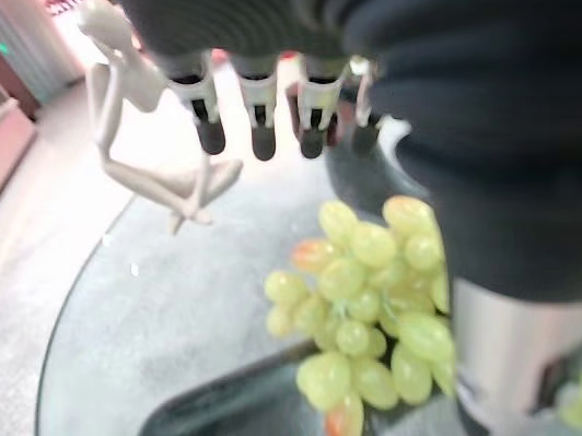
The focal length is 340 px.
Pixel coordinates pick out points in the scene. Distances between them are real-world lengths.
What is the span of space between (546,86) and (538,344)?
4.6 centimetres

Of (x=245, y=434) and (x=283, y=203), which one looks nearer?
(x=245, y=434)

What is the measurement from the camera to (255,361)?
0.231 metres

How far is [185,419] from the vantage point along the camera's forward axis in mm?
215

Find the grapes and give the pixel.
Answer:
(368, 297)

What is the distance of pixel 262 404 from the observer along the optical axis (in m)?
0.207

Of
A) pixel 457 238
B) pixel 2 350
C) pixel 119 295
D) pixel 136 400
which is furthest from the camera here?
pixel 2 350

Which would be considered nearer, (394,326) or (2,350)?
(394,326)

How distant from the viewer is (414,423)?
0.178 m

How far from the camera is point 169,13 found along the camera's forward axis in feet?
0.227

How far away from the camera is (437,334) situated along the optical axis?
170 millimetres

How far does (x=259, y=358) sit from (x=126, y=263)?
19.5 cm

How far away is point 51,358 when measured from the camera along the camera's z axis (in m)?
0.280

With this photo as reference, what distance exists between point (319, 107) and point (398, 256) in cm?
9.3

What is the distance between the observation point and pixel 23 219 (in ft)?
4.491

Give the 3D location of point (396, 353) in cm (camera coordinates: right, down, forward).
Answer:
(5.7, 7.4, 18.5)

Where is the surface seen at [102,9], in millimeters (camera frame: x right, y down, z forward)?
(-147, -163, 271)

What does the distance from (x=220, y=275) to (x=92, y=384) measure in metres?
0.125
